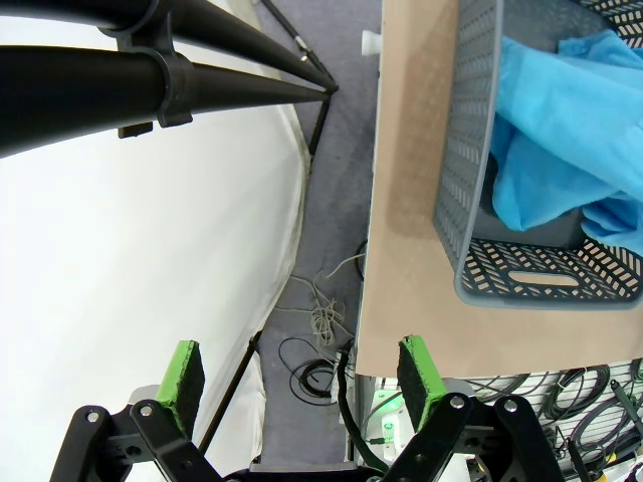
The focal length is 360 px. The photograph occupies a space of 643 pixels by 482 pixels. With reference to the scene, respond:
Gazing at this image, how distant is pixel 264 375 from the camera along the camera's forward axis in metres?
1.582

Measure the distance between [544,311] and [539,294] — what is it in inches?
6.86

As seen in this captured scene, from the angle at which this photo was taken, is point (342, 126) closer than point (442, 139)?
No

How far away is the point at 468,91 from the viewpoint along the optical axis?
257 millimetres

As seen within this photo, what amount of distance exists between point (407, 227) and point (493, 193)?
0.097 m

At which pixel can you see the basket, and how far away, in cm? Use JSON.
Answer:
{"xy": [463, 151], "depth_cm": 26.7}

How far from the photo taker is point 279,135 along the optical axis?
0.971 metres

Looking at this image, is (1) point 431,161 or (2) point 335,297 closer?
(1) point 431,161

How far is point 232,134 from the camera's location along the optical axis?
675 millimetres

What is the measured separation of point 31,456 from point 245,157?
63.9 cm

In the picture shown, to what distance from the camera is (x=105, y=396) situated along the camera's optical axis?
0.367 metres

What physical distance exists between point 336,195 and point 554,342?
94.2 cm

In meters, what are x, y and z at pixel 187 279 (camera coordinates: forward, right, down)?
(0.539, -0.196, 0.049)

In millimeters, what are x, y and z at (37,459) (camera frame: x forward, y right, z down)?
(249, -286, 218)

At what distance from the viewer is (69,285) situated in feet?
0.987

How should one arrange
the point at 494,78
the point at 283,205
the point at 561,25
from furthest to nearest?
the point at 283,205 → the point at 561,25 → the point at 494,78

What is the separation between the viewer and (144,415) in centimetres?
8.8

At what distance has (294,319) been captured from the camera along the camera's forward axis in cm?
145.5
